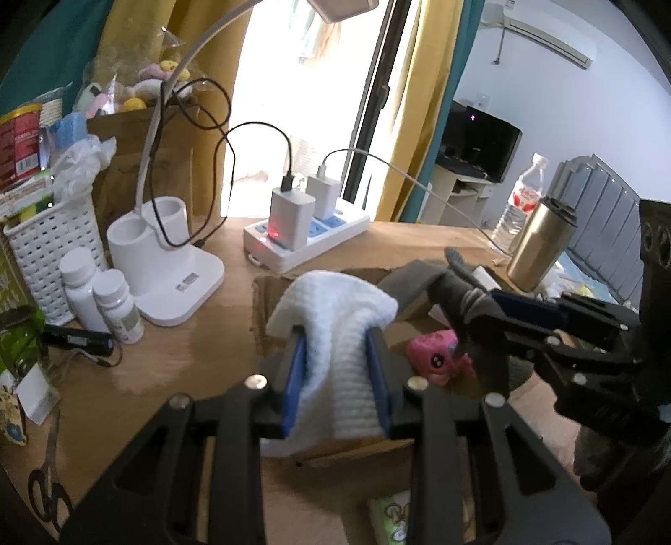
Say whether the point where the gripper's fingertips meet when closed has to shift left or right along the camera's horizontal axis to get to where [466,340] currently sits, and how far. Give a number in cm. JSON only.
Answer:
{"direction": "right", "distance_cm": 8.4}

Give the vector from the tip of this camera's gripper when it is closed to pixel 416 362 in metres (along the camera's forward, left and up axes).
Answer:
(0.073, -0.071, -0.043)

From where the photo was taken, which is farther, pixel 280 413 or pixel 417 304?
pixel 417 304

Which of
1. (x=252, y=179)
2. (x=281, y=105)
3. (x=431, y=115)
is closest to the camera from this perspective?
(x=431, y=115)

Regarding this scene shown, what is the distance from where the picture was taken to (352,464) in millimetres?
142

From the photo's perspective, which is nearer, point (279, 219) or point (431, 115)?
point (279, 219)

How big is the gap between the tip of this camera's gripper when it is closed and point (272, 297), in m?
0.067

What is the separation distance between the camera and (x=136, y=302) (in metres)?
0.182

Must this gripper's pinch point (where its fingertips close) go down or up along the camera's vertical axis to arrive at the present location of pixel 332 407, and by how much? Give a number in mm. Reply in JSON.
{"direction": "down", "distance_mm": 24}

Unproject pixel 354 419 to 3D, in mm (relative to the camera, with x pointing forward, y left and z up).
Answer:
(96, -9, -63)

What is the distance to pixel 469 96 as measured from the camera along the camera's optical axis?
1.439 metres

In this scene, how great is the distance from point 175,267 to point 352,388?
21.2 cm

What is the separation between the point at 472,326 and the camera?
0.125m

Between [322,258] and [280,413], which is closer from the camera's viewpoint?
[280,413]

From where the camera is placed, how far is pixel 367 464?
0.472ft

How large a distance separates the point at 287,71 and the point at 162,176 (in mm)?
1405

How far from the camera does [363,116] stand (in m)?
1.005

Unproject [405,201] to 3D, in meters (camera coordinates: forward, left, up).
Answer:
(1.040, -0.306, 0.301)

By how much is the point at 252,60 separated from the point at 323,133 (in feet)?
2.255

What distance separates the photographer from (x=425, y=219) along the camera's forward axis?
1271mm

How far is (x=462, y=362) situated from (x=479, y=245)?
14.07 inches

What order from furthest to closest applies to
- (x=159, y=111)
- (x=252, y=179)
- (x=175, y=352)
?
1. (x=252, y=179)
2. (x=175, y=352)
3. (x=159, y=111)

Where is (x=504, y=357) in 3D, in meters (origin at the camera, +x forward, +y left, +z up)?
(0.116, -0.096, -0.048)

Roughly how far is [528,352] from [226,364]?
20.3cm

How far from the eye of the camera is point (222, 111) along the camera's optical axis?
31.3 cm

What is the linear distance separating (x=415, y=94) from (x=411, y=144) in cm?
19.8

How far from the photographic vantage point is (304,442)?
0.100 meters
